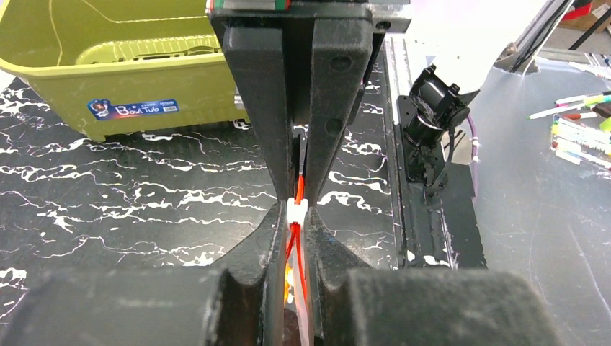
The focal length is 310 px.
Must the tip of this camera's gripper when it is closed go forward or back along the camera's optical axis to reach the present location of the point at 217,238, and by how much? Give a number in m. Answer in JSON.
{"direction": "forward", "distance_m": 0.298}

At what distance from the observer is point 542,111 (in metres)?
0.635

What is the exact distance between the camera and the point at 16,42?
17.27 inches

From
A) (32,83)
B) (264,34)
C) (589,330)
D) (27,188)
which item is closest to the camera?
(264,34)

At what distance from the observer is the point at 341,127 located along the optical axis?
14.2 centimetres

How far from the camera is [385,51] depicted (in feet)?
2.305

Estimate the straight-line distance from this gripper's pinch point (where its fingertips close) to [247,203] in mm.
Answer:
340

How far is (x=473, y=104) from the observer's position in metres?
0.630

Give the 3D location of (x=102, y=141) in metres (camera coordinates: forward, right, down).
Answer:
(0.518, -0.331, -0.058)

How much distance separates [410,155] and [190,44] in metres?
0.482

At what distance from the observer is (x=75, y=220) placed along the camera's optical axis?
0.445 m

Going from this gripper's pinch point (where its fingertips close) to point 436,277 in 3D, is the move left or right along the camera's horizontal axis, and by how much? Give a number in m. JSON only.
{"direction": "right", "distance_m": 0.017}

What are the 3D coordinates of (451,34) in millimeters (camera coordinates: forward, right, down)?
(415, 204, -191)

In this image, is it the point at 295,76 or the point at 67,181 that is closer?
the point at 295,76

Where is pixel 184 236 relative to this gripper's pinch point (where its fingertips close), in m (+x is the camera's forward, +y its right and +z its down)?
(0.296, -0.164, 0.067)

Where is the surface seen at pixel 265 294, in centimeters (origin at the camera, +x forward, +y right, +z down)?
(6.6, -0.7, 2.5)

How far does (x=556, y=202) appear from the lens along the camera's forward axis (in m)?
0.522

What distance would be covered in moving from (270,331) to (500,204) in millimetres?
555

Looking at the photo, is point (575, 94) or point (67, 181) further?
point (575, 94)

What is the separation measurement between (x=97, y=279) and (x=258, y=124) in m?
0.113

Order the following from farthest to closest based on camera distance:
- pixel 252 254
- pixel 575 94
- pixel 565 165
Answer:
1. pixel 575 94
2. pixel 565 165
3. pixel 252 254

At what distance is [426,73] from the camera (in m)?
0.457

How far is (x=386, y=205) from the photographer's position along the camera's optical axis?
49.6 centimetres

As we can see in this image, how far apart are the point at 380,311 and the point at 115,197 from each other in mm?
523

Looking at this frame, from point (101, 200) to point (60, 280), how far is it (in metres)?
0.510

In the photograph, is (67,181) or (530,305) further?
(67,181)

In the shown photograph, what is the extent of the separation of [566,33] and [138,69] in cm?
265.3
